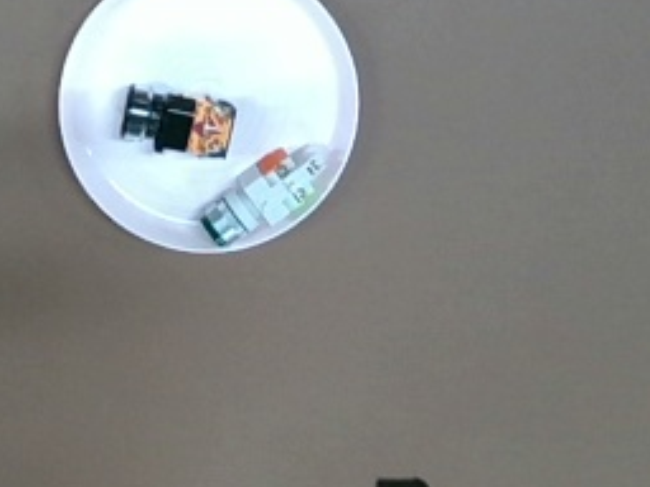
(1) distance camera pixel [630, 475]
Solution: 72.9 centimetres
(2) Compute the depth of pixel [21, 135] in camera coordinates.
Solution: 59.4 centimetres
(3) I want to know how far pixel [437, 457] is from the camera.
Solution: 70.1 centimetres
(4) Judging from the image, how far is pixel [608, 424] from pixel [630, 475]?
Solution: 4.1 centimetres
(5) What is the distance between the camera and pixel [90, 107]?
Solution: 59.4 centimetres
